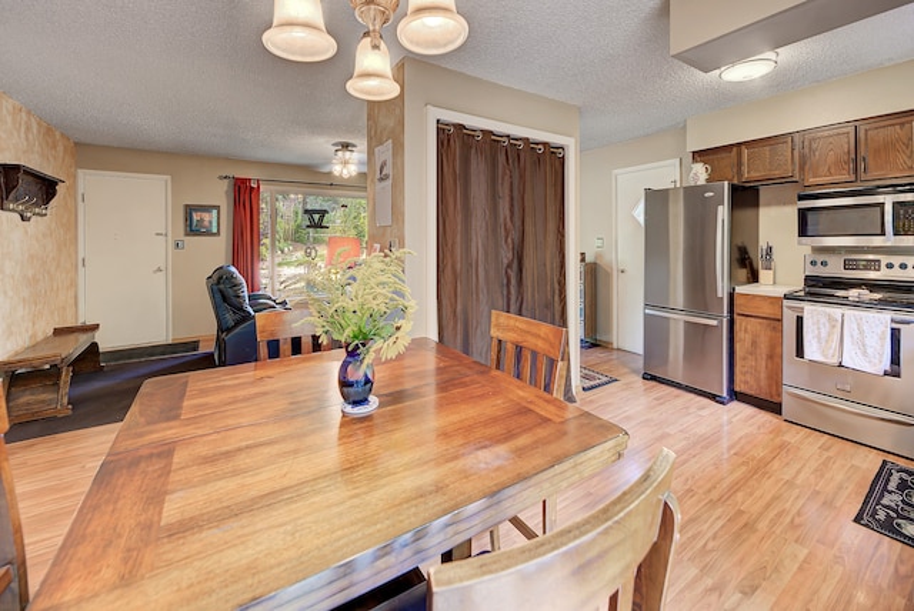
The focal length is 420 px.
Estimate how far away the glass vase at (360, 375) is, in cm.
111.7
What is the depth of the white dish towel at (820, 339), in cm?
275.2
